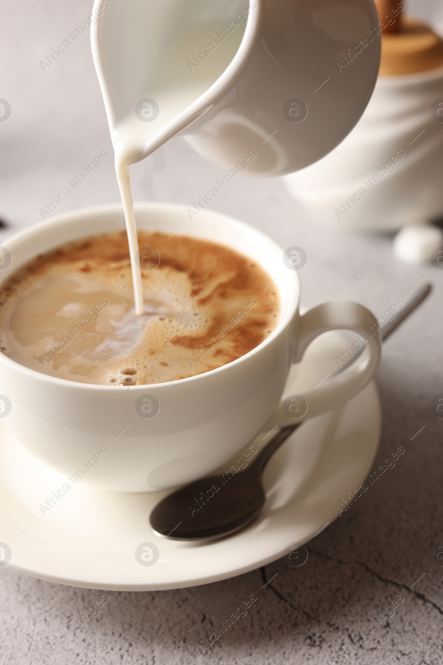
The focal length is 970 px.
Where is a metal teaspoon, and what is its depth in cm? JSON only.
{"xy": [237, 485], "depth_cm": 30.3}
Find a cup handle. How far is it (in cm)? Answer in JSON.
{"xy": [340, 380], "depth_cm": 31.4}
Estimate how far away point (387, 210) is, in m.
0.443
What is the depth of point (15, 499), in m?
0.301
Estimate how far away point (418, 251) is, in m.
0.450
